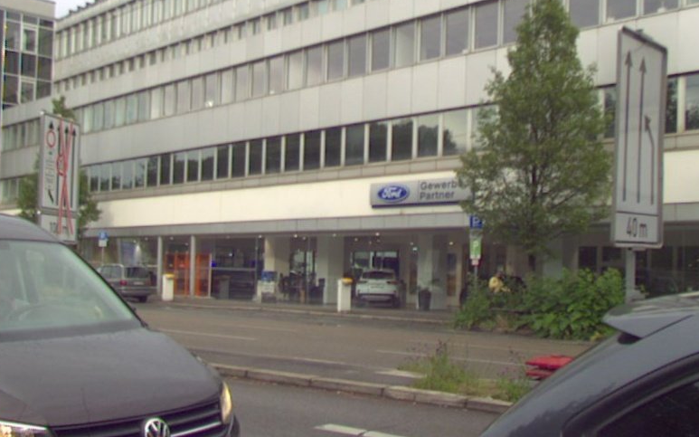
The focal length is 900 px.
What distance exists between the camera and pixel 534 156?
24.6 meters

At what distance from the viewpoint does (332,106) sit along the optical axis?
36502 mm

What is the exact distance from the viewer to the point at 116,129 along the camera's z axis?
1952 inches

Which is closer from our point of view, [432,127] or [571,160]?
[571,160]

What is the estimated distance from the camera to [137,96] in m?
48.0

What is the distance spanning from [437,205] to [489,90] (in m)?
6.87

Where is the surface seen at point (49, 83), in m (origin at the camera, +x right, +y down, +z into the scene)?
(-21.49, -9.38, 63.14)

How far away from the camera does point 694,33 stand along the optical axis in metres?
26.1

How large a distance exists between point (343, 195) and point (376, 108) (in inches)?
142

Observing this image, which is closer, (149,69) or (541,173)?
(541,173)

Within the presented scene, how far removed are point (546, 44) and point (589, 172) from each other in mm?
3855

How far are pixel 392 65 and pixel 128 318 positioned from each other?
1193 inches

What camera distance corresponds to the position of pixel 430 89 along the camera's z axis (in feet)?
108

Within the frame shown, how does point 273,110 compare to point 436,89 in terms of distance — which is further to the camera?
point 273,110

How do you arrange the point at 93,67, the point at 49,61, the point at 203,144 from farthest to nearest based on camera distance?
1. the point at 49,61
2. the point at 93,67
3. the point at 203,144

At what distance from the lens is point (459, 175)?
26.0m

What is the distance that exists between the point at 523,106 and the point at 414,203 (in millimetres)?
8494

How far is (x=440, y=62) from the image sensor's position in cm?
3250

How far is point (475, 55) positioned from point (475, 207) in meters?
5.68

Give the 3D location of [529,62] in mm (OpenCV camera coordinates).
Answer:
(4986, -4228, 25853)

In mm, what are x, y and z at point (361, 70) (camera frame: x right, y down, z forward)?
(471, -6482, 40909)

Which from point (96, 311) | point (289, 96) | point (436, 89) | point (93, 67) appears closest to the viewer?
point (96, 311)

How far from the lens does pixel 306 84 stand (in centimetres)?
3825
